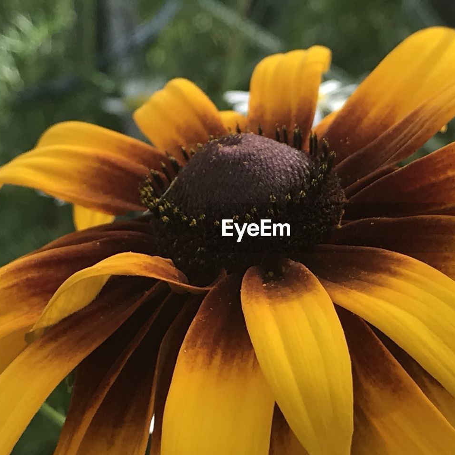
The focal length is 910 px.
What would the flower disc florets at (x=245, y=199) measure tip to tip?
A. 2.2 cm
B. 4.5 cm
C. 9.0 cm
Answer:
A.
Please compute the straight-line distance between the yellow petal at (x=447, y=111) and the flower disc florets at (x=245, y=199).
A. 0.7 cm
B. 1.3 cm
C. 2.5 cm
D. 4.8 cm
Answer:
C.
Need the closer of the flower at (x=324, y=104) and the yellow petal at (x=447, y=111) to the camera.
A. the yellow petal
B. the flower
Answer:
A.
